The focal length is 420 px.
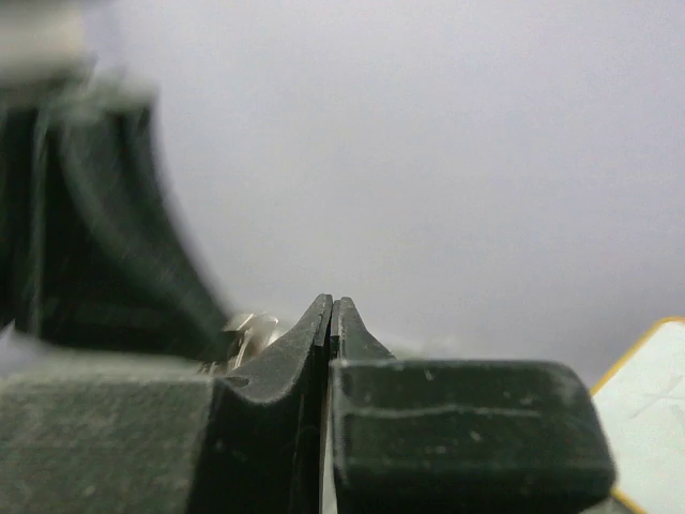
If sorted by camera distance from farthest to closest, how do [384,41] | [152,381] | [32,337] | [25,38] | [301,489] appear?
[25,38] → [384,41] → [32,337] → [301,489] → [152,381]

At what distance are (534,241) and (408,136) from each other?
0.236 m

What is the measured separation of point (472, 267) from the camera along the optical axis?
643 millimetres

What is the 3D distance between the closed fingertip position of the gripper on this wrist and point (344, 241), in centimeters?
58.5

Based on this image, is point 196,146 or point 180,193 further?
point 180,193

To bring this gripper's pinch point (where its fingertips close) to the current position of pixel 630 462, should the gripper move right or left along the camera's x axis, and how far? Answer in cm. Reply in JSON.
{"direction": "right", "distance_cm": 28.4}

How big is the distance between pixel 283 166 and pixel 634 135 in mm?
518

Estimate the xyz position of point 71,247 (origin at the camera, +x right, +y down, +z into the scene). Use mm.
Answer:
(-103, -2, 154)

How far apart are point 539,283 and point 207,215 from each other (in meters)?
0.633

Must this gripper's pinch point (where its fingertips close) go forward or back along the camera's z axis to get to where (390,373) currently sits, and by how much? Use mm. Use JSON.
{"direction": "back", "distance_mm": 115}

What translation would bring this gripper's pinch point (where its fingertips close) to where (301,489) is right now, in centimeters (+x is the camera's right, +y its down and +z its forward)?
(-0.5, 2.3, -7.9)

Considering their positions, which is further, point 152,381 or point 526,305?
point 526,305

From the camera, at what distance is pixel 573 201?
0.551m

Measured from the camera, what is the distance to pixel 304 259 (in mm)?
783

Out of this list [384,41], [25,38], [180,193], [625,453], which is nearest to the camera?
[625,453]

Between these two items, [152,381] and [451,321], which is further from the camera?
[451,321]

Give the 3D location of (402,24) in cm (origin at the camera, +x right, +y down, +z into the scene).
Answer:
(7.3, -31.9, 58.1)

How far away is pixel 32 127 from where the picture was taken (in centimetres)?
12.1

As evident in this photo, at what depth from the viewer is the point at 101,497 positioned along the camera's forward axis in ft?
0.093

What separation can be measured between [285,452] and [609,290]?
24.50 inches

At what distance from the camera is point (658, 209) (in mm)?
508

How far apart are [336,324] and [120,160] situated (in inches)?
3.88

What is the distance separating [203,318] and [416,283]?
0.546m

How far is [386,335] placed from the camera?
75.0 cm

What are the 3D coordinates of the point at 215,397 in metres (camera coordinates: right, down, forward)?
(-0.011, 0.012, 0.034)

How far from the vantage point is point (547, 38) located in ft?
1.670

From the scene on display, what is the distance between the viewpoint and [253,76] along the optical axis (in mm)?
712
